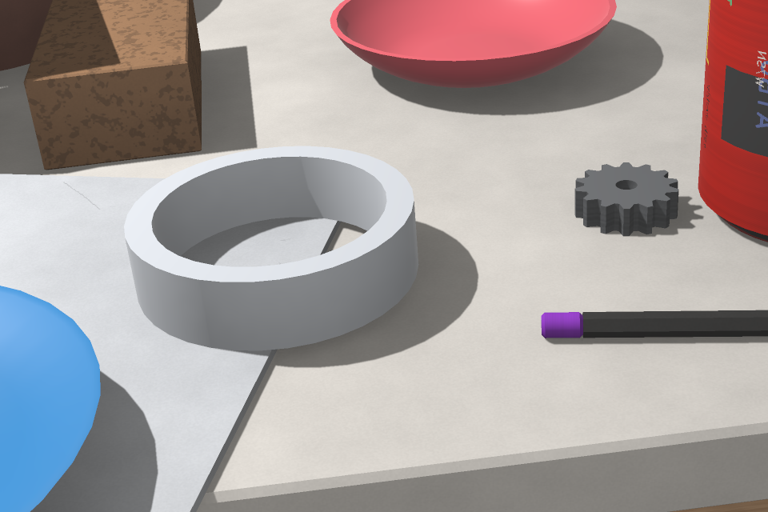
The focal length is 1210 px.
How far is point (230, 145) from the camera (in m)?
0.50
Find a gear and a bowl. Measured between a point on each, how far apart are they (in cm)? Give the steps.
Gear: pixel (626, 198), depth ≈ 41.2 cm
Bowl: pixel (469, 37), depth ≈ 58.1 cm
Offset across the image ≈ 9.5 cm
Depth offset = 58.1 − 41.2 = 16.9 cm
Distance = √(offset across the image² + depth offset²) = √(9.5² + 16.9²) = 19.4 cm
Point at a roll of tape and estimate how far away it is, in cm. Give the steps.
Position in the image: (281, 290)
Opposite edges: (132, 271), (415, 224)
Apparent size = √((415 − 132)² + (271 − 224)²) = 287 px
Actual size ≈ 8.9 cm
Distance from the camera = focal length × actual size ÷ apparent size = 1210 × 8.9 ÷ 287 = 37.5 cm
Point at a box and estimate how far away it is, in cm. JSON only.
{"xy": [116, 82], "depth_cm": 47.9}
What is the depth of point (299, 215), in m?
0.43
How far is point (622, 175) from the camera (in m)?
0.43
